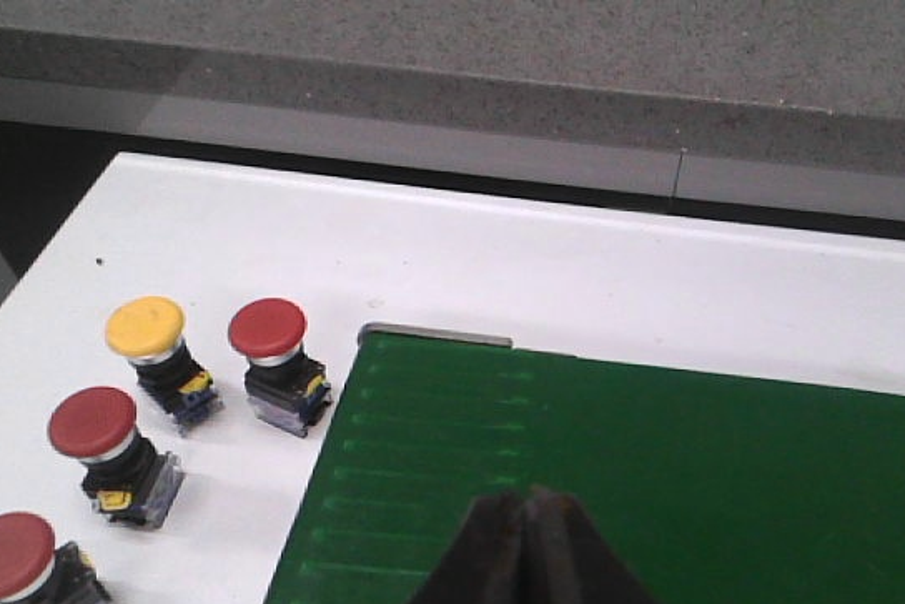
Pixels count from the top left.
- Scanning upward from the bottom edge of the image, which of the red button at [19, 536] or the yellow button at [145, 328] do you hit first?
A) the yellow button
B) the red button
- B
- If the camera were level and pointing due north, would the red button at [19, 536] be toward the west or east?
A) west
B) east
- A
